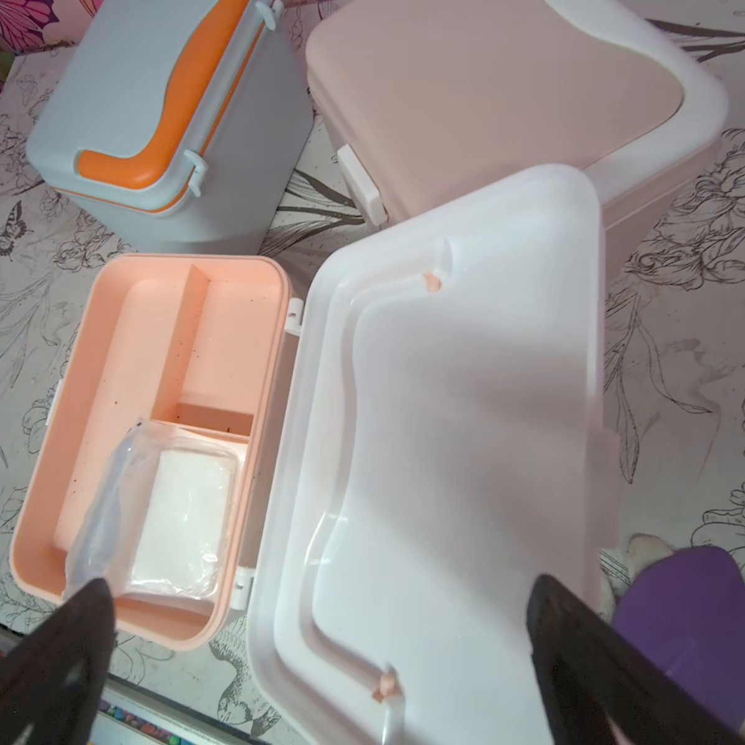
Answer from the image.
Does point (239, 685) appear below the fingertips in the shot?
Yes.
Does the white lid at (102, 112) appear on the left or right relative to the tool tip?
From what I can see, left.
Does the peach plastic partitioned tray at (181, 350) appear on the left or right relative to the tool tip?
From what I can see, left.
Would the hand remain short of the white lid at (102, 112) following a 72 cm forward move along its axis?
no
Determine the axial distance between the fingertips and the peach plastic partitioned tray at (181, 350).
Something like 8.0 in.
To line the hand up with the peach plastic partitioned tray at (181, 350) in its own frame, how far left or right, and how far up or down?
It's 3.8 in left and 1.3 in down.
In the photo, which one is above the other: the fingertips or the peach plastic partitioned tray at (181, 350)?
In the photo, the peach plastic partitioned tray at (181, 350) is above the fingertips.
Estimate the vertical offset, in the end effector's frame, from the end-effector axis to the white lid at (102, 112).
Move the gripper 4.2 in up.
